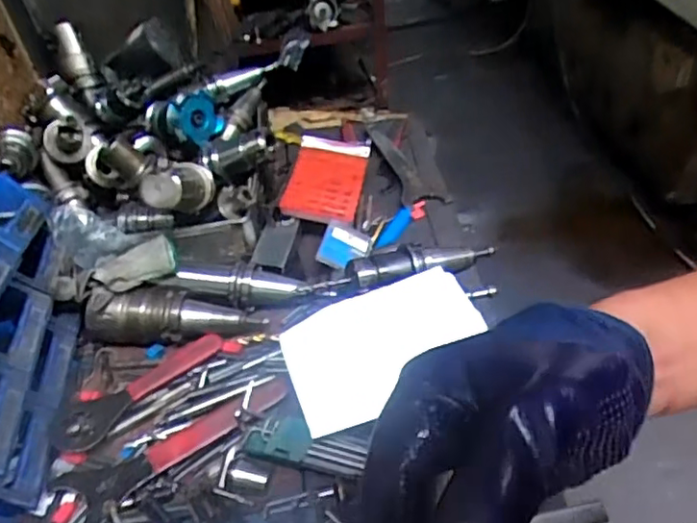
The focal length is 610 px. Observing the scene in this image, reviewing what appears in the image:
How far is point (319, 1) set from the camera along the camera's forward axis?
1.665 meters

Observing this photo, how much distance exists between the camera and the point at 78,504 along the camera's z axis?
1.906ft

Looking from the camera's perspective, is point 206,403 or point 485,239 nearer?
point 206,403

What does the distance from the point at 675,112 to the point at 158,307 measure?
142.1 cm

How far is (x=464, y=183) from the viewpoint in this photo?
5.862ft

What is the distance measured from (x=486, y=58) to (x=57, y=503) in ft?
7.219

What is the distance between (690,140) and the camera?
5.265 feet

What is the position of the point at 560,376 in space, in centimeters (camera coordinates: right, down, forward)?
(7.7, 4.2, 22.3)

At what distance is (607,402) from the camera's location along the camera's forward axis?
219mm

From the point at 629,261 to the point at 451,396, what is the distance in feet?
5.498

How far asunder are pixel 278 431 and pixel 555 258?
50.31 inches

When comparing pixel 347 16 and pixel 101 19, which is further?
pixel 347 16

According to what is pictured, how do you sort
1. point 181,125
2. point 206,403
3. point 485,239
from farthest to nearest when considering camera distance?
point 485,239 > point 181,125 > point 206,403

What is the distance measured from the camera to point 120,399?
0.639 metres

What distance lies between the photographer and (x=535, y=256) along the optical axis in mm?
1657

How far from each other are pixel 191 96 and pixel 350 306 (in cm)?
39.8

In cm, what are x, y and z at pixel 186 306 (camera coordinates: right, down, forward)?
(-18.7, 5.1, 70.2)

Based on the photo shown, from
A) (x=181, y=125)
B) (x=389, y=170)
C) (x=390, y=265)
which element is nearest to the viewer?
(x=390, y=265)

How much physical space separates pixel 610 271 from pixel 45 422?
1.509 meters

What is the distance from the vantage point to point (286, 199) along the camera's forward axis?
809 millimetres

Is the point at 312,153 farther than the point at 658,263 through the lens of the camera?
No

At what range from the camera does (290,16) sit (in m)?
1.738

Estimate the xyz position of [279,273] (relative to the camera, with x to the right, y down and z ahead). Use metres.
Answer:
(-0.084, 0.015, 0.739)
